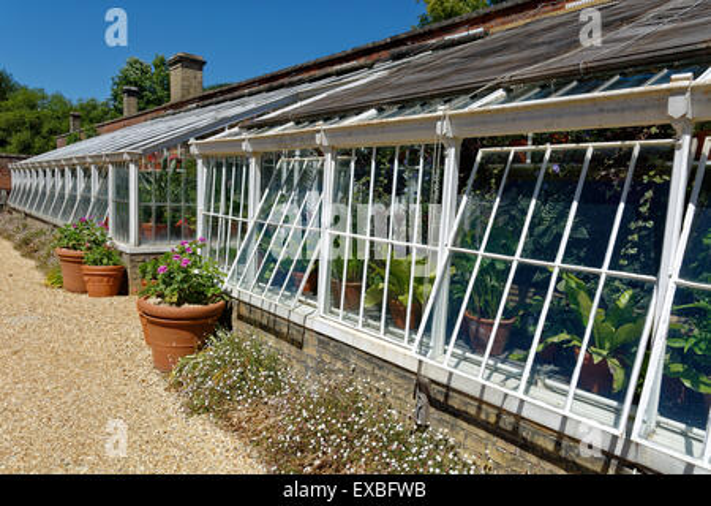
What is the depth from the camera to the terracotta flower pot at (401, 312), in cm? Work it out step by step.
Edges: (389, 312), (421, 312)
Real size across the view ≈ 25.4 cm
Size in pixels = 421 - 389 = 32 px
Focal length ≈ 510 px
Depth = focal length × real size / size in pixels = 510 × 25.4 / 32 = 404.8 cm
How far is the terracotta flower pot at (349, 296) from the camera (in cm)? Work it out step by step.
Edges: (348, 281), (348, 310)
Real size across the view ≈ 25.2 cm
Size in pixels = 310 - 281 = 29 px
Depth = focal length × real size / size in pixels = 510 × 25.2 / 29 = 443.2 cm
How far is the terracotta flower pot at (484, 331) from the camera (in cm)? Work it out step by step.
Edges: (464, 315), (514, 323)
Real size across the view ≈ 33.5 cm
Size in pixels = √((514 - 464)² + (323 - 315)²) = 51 px
Depth = focal length × real size / size in pixels = 510 × 33.5 / 51 = 335.0 cm
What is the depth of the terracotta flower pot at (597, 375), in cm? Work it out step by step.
Edges: (587, 351), (588, 391)
Real size across the view ≈ 21.1 cm
Size in pixels = √((588 - 587)² + (391 - 351)²) = 40 px
Depth = focal length × real size / size in pixels = 510 × 21.1 / 40 = 269.0 cm
